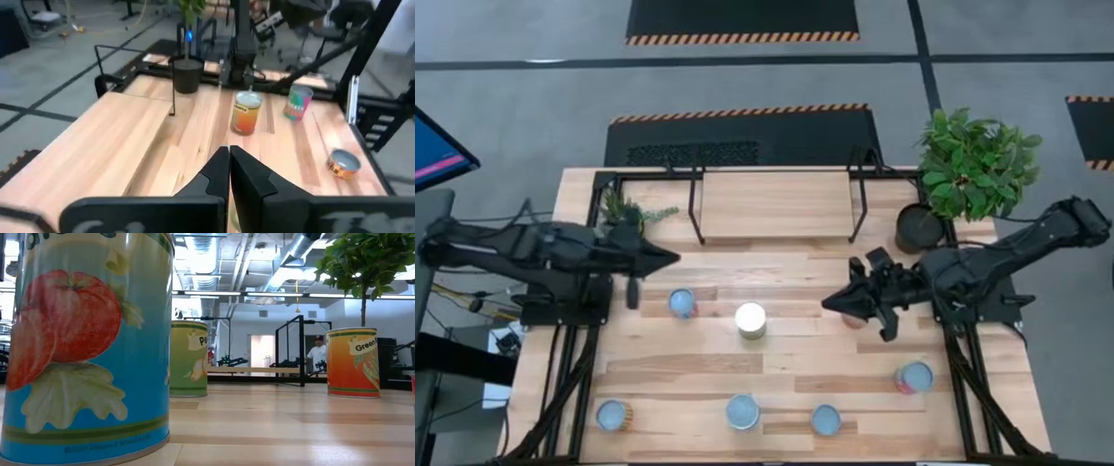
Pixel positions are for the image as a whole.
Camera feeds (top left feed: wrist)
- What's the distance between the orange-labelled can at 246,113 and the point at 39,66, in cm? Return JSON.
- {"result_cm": 300.6}
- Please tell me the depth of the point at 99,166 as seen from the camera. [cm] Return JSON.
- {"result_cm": 39.6}
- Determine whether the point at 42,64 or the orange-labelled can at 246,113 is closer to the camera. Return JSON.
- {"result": "orange-labelled can at 246,113"}
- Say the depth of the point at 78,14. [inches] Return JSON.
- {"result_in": 172.8}
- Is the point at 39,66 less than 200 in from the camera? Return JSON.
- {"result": true}
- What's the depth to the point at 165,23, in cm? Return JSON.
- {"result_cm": 446.1}
